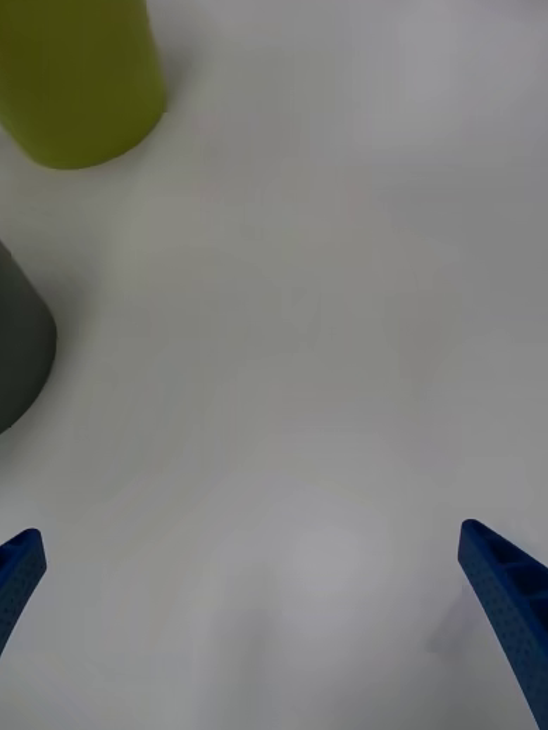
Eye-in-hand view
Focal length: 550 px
Q: closer to camera: point column 226, row 141 or point column 505, row 469?
A: point column 505, row 469
Q: Tell me the distance from the viewpoint to point column 219, row 68. Give it in centimetres. Just the number.
A: 55.5
Q: Given 80 cm, is point column 352, row 346 nearer the camera than that? Write 1 for yes and 0 for no.
A: 1
